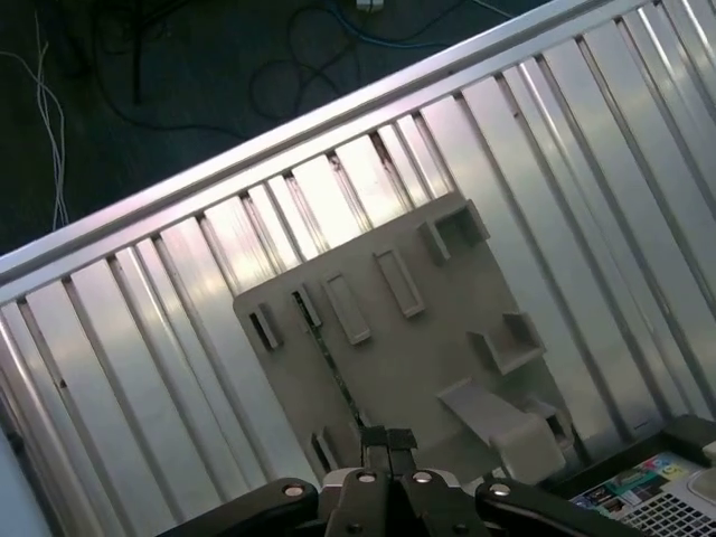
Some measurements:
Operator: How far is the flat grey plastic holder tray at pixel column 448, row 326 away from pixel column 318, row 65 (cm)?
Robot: 105.3
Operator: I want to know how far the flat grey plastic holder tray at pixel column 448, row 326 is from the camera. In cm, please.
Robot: 35.7
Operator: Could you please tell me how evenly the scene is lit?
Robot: Unevenly, with bright glare and dark areas
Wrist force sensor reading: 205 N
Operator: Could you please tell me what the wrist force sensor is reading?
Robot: The wrist force sensor is reading 205 N.
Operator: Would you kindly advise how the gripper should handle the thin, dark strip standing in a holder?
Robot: Grip it gently and avoid bending it
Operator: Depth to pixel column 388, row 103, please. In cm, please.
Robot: 37.4
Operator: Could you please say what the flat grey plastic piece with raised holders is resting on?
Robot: A slotted, silver metal surface
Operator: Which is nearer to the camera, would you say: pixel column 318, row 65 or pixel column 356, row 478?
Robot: pixel column 356, row 478
